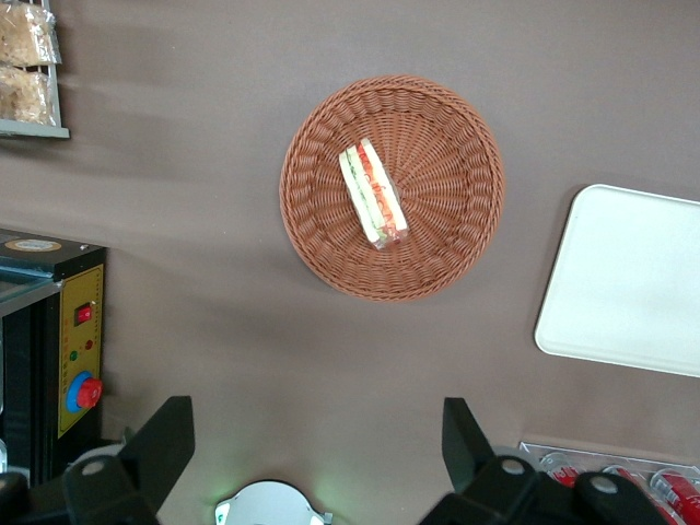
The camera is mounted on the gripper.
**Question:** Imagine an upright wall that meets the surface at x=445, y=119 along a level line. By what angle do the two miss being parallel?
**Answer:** 27 degrees

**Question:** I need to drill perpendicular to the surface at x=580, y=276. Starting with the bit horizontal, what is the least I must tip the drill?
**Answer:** 89 degrees

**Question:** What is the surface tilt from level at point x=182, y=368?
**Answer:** 0 degrees

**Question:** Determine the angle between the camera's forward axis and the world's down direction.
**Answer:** 13 degrees

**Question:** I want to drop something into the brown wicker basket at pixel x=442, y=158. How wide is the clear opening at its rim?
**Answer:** 273 millimeters

